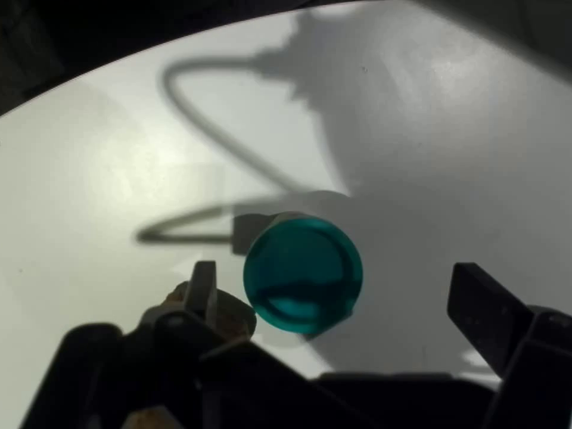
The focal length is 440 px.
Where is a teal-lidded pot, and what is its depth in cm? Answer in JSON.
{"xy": [301, 273], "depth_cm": 18.7}
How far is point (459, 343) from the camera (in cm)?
24.8
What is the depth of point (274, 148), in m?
0.23
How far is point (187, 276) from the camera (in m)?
0.24
